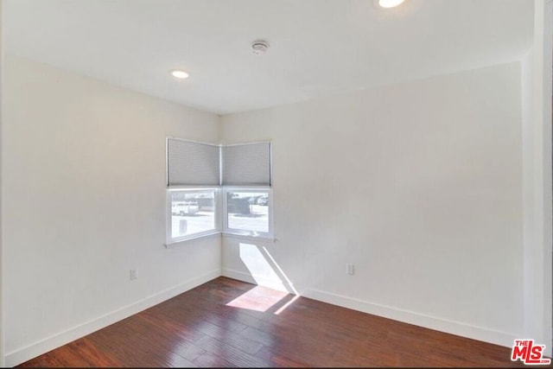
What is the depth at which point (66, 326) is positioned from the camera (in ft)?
7.42

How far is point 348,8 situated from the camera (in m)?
1.47

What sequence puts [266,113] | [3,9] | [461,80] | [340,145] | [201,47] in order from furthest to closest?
[266,113], [340,145], [461,80], [201,47], [3,9]

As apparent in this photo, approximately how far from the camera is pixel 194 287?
3.50m

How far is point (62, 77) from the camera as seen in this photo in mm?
2275

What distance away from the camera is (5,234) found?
6.30ft

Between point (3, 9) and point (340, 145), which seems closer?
point (3, 9)

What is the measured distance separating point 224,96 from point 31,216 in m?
2.12

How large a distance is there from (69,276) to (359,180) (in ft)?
9.78

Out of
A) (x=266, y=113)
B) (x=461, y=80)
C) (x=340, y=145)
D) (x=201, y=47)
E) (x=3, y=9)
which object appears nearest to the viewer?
(x=3, y=9)

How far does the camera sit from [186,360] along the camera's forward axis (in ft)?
2.06

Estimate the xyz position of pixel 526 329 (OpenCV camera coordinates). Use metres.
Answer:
(1.92, 1.11, 1.96)

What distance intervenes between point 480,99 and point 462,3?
1143 mm

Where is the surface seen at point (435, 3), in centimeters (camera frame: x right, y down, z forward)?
(89, -102, 143)

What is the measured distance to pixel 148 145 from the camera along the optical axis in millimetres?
2965

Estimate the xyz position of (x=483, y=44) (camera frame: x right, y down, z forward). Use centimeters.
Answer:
(152, -103, 188)

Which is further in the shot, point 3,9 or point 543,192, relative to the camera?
point 3,9

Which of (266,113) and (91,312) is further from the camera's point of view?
(266,113)

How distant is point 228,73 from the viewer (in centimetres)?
236

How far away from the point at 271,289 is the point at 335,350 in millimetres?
2820

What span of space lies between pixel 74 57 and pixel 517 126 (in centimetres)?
366

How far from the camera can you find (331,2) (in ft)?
4.67

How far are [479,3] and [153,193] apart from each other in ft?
10.6
